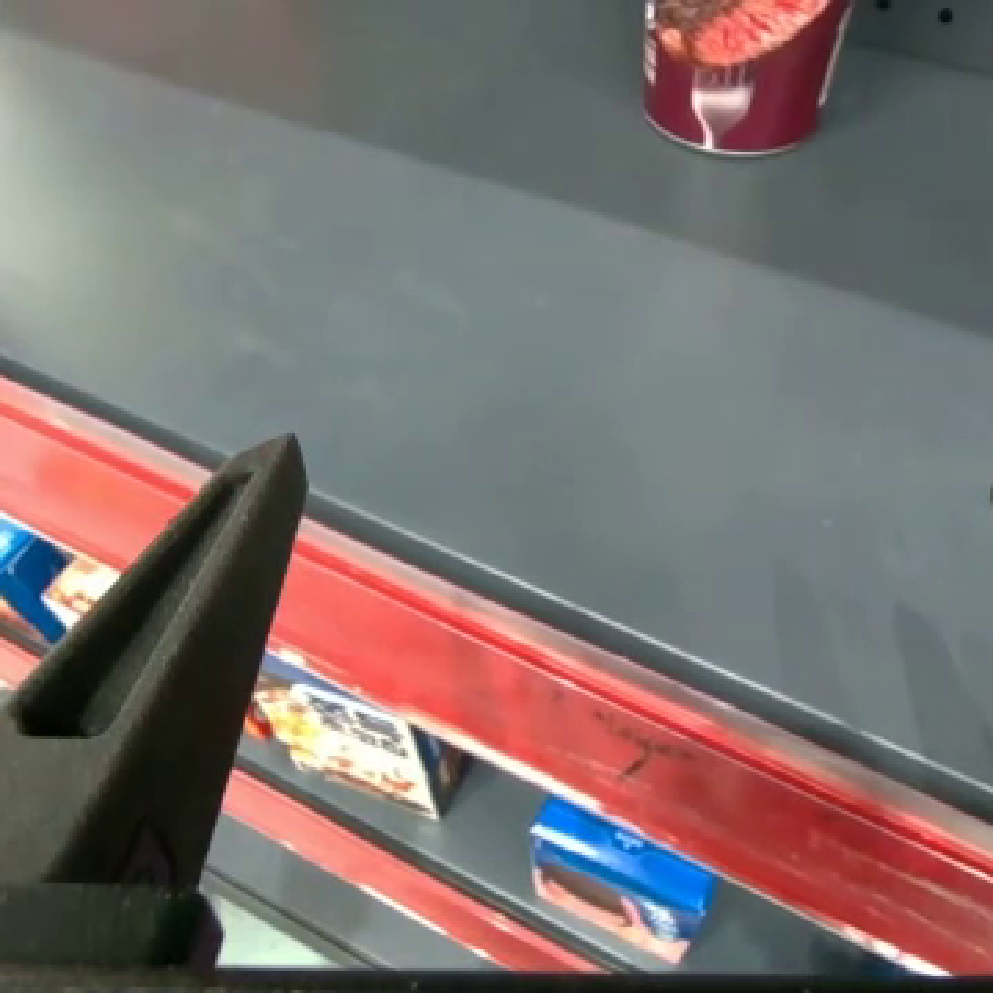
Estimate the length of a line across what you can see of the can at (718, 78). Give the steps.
Physical size ≈ 6.8 cm
Edge pixels: (646, 78), (831, 78)
Apparent size = 831 - 646 = 185 px
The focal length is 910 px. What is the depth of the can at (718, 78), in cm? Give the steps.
Distance from the camera = focal length * physical size / apparent size = 910 * 6.8 / 185 = 33.4 cm
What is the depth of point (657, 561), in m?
0.238
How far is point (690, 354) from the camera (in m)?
0.281
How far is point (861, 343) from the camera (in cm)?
28.6
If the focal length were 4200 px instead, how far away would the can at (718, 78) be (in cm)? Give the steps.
Distance from the camera = focal length * physical size / apparent size = 4200 * 6.8 / 185 = 154.4 cm
